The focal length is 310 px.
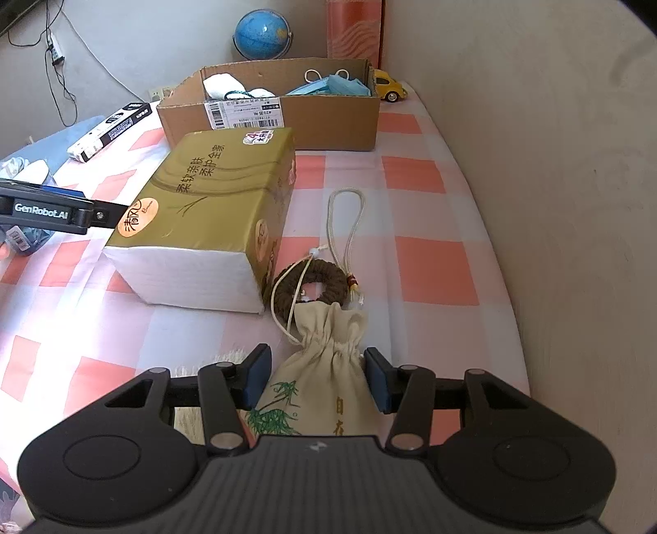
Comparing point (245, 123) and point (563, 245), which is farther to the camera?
point (245, 123)

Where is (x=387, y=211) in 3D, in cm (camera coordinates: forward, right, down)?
(23.7, 5.4, -5.6)

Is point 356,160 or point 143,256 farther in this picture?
point 356,160

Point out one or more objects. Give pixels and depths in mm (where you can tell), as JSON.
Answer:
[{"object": "brown woven ring", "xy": [311, 287]}, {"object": "cream drawstring pouch", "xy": [325, 394], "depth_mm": 123}, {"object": "wall", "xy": [554, 206], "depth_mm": 142}]

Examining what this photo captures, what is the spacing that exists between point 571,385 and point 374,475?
0.148m

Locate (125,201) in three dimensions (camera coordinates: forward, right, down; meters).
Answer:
(0.264, -0.202, -0.083)

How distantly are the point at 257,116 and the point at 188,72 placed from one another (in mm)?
1184

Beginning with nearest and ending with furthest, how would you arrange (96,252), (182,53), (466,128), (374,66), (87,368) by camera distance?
(87,368) < (96,252) < (466,128) < (374,66) < (182,53)

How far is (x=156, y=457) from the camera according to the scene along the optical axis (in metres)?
0.046

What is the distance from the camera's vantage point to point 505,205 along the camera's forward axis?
0.658 ft

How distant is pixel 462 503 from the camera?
37 mm

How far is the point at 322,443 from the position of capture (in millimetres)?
57

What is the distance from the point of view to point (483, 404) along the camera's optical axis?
6.6 centimetres

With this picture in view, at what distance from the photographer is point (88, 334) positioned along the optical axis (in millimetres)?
178

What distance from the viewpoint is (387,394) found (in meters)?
0.094

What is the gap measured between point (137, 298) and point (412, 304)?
0.193 metres

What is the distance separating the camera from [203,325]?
0.183 meters

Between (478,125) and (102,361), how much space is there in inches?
14.40
